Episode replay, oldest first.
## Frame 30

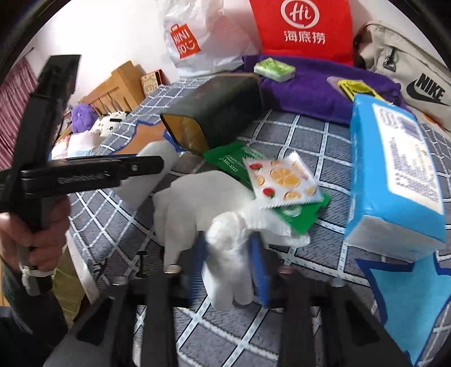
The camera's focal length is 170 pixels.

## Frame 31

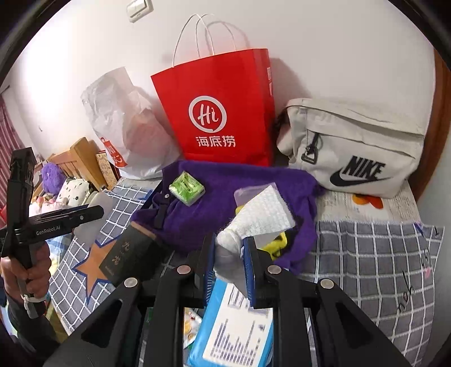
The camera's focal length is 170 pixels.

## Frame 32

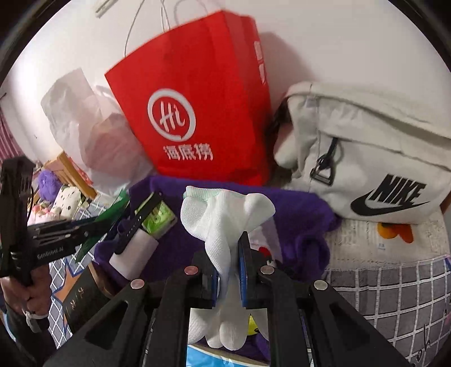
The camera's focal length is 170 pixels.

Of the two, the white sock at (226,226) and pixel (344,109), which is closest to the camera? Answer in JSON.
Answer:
{"answer": "white sock at (226,226)"}
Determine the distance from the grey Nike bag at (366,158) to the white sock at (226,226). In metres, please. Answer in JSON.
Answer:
{"answer_m": 0.175}
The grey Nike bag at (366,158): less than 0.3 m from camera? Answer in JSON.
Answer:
{"answer": true}
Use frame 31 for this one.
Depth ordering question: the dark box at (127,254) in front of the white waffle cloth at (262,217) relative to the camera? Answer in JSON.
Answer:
{"answer": false}
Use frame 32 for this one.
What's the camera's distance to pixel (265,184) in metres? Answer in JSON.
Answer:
{"answer_m": 0.280}
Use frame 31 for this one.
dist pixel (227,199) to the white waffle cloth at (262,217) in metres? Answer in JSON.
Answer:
{"answer_m": 0.239}
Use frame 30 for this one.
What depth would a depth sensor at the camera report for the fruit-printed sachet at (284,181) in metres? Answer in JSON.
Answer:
{"answer_m": 0.142}
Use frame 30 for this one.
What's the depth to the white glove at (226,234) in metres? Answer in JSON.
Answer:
{"answer_m": 0.113}
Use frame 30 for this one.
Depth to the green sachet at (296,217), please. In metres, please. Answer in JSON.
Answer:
{"answer_m": 0.121}
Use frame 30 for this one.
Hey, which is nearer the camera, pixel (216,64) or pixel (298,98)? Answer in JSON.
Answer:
{"answer": "pixel (298,98)"}
